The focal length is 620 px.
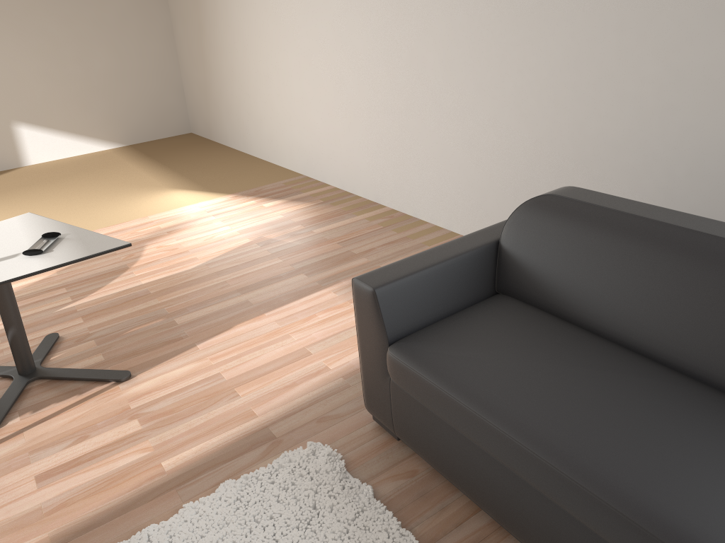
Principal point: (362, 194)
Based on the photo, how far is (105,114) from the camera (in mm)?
7948

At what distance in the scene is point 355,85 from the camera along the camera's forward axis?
4933 millimetres

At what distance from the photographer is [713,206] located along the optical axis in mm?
2782

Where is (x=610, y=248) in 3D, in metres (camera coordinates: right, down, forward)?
(0.85, 0.19, 2.14)

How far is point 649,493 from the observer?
1474 mm

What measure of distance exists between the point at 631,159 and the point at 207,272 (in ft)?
8.63

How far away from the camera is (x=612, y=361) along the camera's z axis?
1.97 meters

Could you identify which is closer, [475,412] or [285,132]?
[475,412]

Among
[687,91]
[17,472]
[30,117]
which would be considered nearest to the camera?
[17,472]

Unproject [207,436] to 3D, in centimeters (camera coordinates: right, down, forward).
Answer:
(-63, 98, 253)

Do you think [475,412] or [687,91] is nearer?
[475,412]

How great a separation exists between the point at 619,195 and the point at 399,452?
1728mm

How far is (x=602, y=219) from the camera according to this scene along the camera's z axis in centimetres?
221

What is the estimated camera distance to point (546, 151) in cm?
350

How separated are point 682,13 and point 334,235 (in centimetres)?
263

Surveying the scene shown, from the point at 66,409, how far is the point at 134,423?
381mm

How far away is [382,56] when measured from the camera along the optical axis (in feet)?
14.9

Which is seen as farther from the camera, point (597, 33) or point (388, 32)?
point (388, 32)

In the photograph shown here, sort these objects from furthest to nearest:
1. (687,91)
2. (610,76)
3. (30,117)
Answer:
(30,117) > (610,76) > (687,91)

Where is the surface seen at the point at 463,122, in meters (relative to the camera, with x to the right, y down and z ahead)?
(0.65, -0.46, 4.00)

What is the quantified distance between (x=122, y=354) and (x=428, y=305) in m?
1.76

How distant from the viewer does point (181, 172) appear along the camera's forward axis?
6580 millimetres

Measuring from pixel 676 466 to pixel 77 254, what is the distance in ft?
7.65
